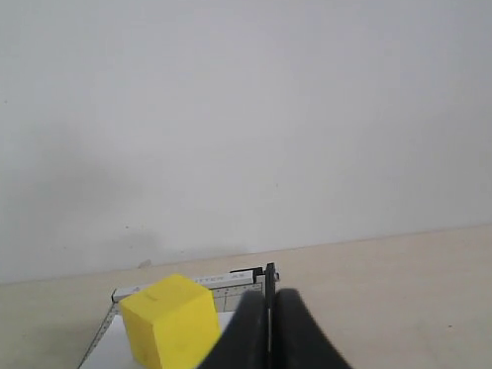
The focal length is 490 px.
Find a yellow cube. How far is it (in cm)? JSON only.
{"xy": [170, 319], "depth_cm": 41.0}
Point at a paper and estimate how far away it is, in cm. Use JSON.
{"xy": [111, 367], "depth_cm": 45.1}
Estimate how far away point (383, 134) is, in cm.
66.3
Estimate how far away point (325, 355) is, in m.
0.086
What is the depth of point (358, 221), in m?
0.712
